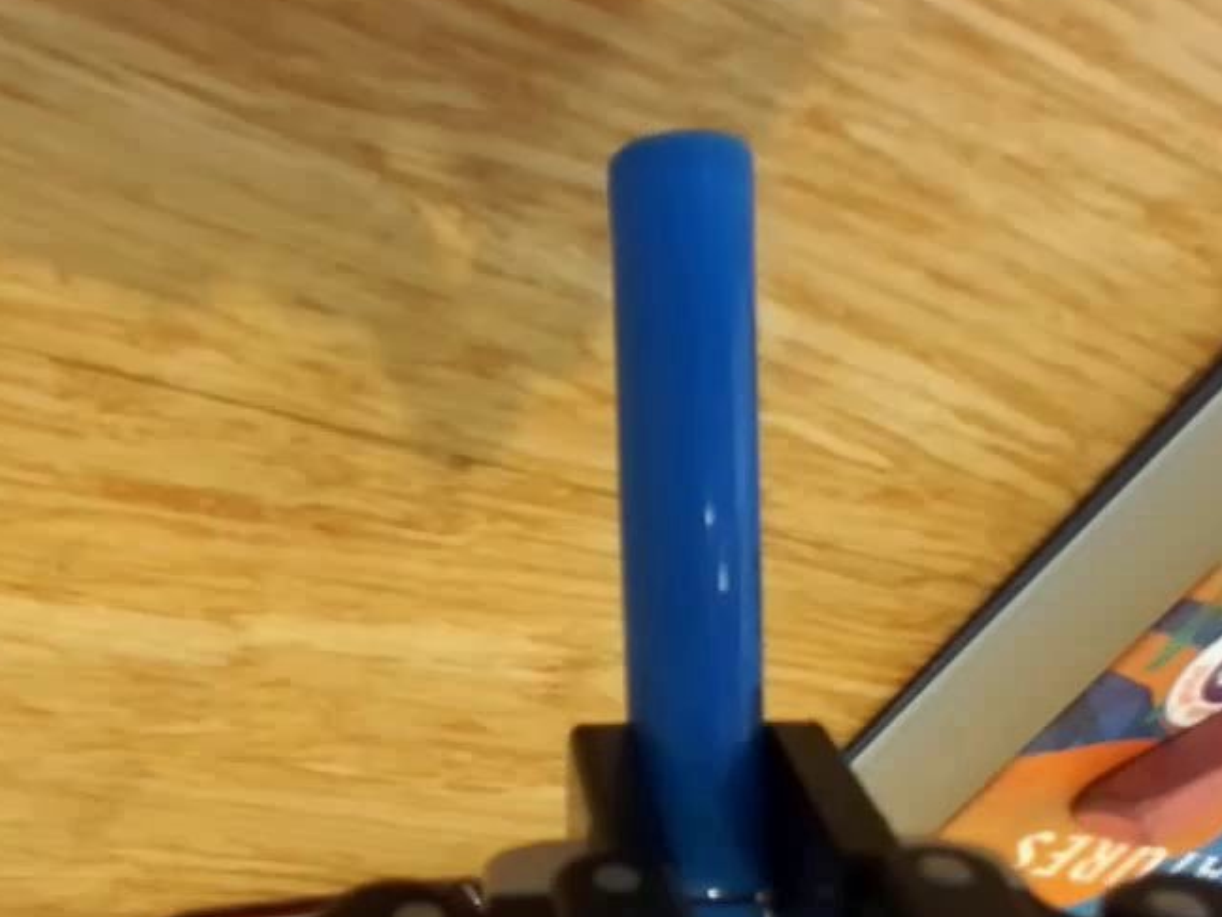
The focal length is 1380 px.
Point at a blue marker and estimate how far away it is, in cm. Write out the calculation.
Pixel: (687, 446)
Endpoints: (679, 132), (695, 900)
Size in pixels = √((695 - 679)² + (900 - 132)²) = 768 px
Actual size ≈ 8.7 cm
Depth = focal length · actual size / size in pixels = 1380 · 8.7 / 768 = 15.6 cm
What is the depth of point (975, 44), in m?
0.199
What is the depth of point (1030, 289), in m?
0.235
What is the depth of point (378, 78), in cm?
18.2
